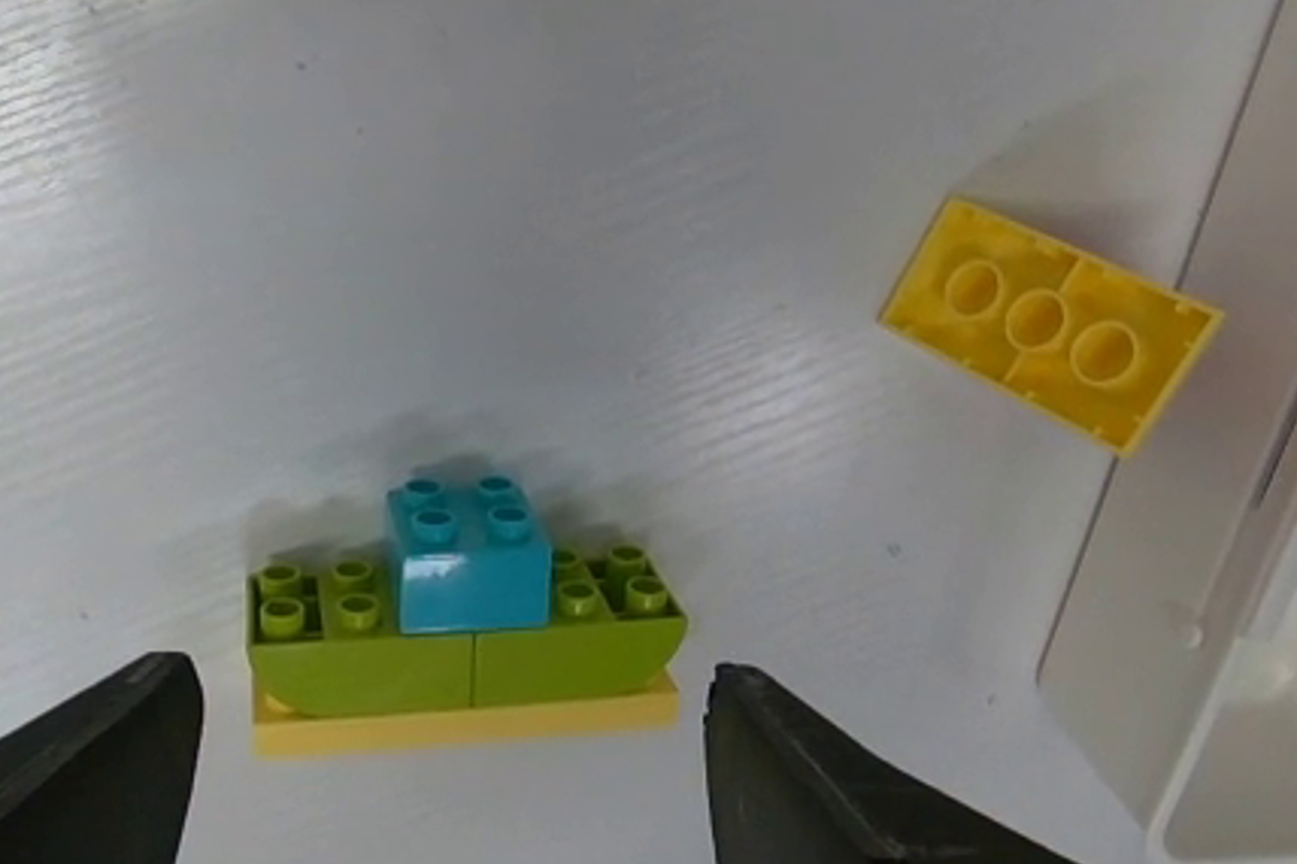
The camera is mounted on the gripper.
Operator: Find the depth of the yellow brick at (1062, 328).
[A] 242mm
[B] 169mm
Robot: A
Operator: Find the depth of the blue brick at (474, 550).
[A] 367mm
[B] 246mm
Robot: B
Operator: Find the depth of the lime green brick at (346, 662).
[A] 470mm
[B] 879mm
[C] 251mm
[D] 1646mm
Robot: C
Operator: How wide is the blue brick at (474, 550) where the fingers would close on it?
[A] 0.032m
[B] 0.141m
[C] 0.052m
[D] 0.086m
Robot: A
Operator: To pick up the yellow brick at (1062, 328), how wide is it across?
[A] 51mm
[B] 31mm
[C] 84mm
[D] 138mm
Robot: B
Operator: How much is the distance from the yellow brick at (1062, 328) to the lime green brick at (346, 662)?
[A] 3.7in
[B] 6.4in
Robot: B
